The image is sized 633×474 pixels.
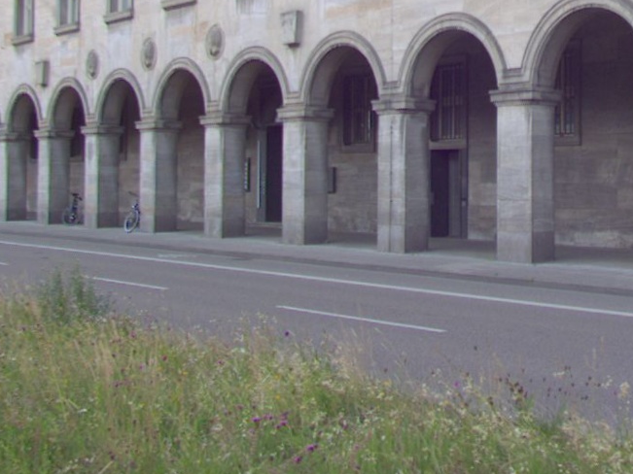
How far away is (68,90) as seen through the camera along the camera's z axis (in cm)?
3421

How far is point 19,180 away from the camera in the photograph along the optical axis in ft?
127

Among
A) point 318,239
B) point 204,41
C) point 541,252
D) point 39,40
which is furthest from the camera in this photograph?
point 39,40

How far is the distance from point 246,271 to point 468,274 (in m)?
4.68

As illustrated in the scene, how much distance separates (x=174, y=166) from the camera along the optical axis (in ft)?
98.8

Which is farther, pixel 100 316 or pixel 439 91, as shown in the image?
pixel 439 91

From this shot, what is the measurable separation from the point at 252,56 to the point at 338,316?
14.5 m

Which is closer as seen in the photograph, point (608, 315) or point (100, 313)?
point (100, 313)

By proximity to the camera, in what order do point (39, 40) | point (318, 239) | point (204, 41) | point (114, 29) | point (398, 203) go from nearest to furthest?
point (398, 203)
point (318, 239)
point (204, 41)
point (114, 29)
point (39, 40)

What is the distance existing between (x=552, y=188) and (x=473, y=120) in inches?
234

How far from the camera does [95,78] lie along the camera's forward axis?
107 feet

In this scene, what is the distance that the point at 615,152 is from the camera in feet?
67.0

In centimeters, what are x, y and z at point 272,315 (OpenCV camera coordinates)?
(-48, 91, 1225)

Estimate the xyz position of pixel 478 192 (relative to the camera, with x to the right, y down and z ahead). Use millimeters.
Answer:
(4044, -1041, 23907)

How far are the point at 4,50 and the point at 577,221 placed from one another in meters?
25.0

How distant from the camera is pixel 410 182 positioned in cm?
2106

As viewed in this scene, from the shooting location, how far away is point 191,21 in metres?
27.9

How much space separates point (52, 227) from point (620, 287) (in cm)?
2494

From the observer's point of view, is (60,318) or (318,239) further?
(318,239)

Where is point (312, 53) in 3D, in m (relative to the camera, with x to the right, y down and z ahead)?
(-0.06, -4.24, 23.43)

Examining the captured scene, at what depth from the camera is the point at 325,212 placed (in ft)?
79.7

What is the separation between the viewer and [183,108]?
35277 mm

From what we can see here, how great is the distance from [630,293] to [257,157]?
61.2ft
